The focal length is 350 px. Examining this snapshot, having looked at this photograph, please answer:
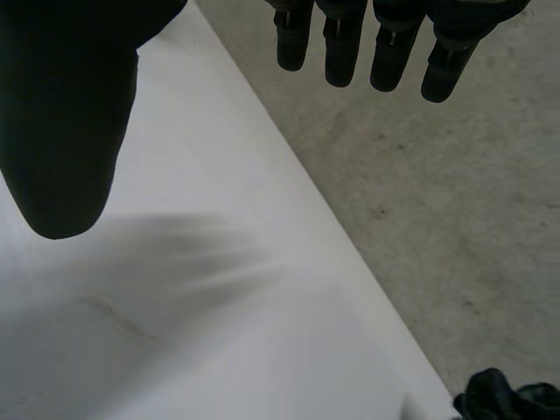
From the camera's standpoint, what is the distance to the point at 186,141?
0.36 metres

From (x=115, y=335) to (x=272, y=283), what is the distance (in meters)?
0.17

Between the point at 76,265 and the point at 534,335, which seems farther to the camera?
the point at 534,335

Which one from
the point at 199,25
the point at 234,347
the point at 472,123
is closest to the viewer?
the point at 234,347

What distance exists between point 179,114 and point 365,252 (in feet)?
1.35

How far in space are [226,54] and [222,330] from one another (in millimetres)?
669

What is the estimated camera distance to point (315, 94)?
2.234 ft

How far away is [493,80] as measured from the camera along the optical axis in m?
0.54

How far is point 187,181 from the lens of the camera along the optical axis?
0.32 metres

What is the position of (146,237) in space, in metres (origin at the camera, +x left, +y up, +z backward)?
(0.089, -0.021, -0.235)

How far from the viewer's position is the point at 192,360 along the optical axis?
20.5 cm

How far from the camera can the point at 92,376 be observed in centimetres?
15.8

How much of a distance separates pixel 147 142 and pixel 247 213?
12.3cm

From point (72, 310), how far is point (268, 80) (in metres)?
0.65

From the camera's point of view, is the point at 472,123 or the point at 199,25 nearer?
the point at 472,123

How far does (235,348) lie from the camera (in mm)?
238

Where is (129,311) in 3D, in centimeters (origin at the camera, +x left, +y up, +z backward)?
(8.3, -5.9, -19.2)

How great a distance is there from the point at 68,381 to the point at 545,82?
667 mm

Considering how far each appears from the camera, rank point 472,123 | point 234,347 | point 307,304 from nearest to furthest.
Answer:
1. point 234,347
2. point 307,304
3. point 472,123

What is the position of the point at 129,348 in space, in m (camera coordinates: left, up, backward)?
(0.077, -0.074, -0.179)

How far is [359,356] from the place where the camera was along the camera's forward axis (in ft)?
1.24

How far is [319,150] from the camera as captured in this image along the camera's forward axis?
0.68 m

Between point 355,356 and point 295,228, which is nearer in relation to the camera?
point 355,356
